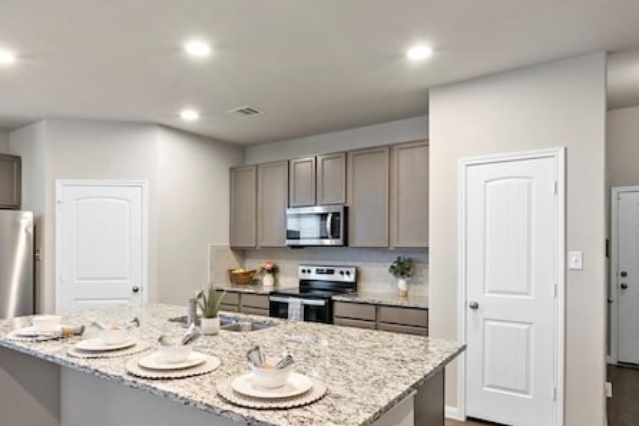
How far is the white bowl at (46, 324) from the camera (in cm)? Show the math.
Opposite edges: (31, 323), (61, 322)
Actual size ≈ 16.0 cm
Size in the image = √((61 − 31)² + (323 − 322)²) = 30 px
Focal length ≈ 450 px
Depth = focal length × actual size ÷ size in the image = 450 × 16.0 ÷ 30 = 240.0 cm
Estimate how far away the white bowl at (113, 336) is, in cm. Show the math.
Opposite edges: (99, 335), (128, 334)
Actual size ≈ 13.5 cm
Size in the image = √((128 − 99)² + (335 − 334)²) = 29 px
Depth = focal length × actual size ÷ size in the image = 450 × 13.5 ÷ 29 = 209.5 cm
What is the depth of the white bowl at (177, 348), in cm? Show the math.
Opposite edges: (157, 339), (192, 339)
Actual size ≈ 13.6 cm
Size in the image = 192 − 157 = 35 px
Depth = focal length × actual size ÷ size in the image = 450 × 13.6 ÷ 35 = 174.9 cm
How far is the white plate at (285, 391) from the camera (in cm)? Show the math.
Opposite edges: (230, 387), (313, 384)
Actual size ≈ 27.0 cm
Size in the image = √((313 − 230)² + (387 − 384)²) = 83 px
Depth = focal length × actual size ÷ size in the image = 450 × 27.0 ÷ 83 = 146.4 cm
